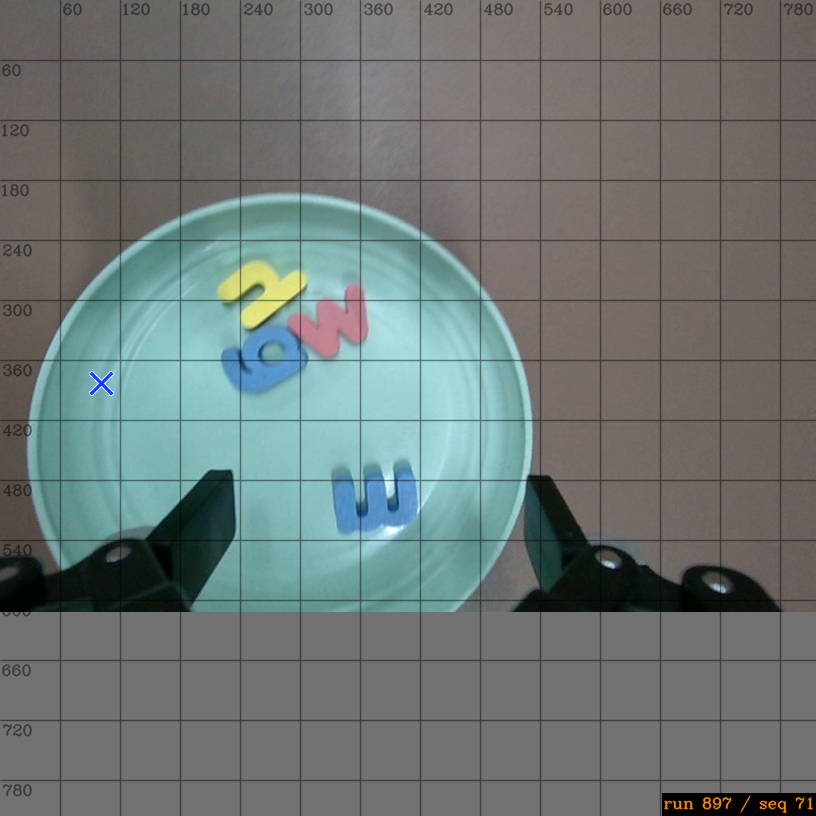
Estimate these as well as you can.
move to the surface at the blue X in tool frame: 12 centimeters to the left / 3 centimeters up / 4 centimeters forward
